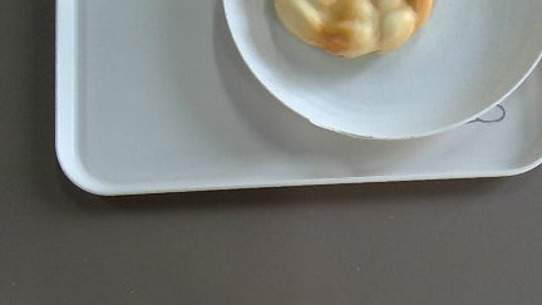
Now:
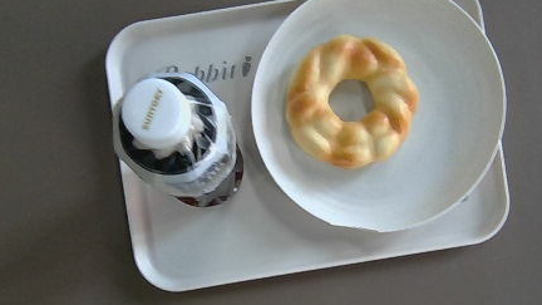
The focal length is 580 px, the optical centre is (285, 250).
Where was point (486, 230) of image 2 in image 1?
[526, 159]
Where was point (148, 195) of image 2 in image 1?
[88, 73]
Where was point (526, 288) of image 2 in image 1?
out of view
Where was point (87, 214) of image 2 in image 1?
[11, 89]
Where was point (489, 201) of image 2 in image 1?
[535, 122]
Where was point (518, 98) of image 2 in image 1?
out of view
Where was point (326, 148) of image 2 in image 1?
[315, 22]
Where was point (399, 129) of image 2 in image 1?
[416, 8]
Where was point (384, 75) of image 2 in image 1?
out of view
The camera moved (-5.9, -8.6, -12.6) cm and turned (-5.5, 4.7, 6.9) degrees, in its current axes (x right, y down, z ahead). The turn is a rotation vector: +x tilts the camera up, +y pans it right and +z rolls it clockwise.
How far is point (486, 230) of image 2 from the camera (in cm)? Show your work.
In image 1: (526, 159)
Lens distortion: small
Corrected for the turn = (526, 159) rotated by (5.5, -4.7, -6.9) degrees = (461, 79)
Disparity in y = 79 − 230 = -151 px
Pixels from centre = 79 − 250 = -171 px
Depth = (focal length × move down − pixels from centre × move ahead) / disparity = (580 × (-8.6) − (-171) × (-12.6)) / (-151) = (-4988 − 2154.6) / (-151) = -7142.6 / (-151) = 47.3 cm
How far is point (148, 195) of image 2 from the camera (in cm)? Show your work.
In image 1: (88, 73)
Lens distortion: small
Corrected for the turn = (88, 73) rotated by (5.5, -4.7, -6.9) degrees = (1, 33)
Disparity in y = 33 − 195 = -162 px
Pixels from centre = 33 − 250 = -217 px
Depth = (focal length × move down − pixels from centre × move ahead) / disparity = (580 × (-8.6) − (-217) × (-12.6)) / (-162) = (-4988 − 2734.2) / (-162) = -7722.2 / (-162) = 47.7 cm
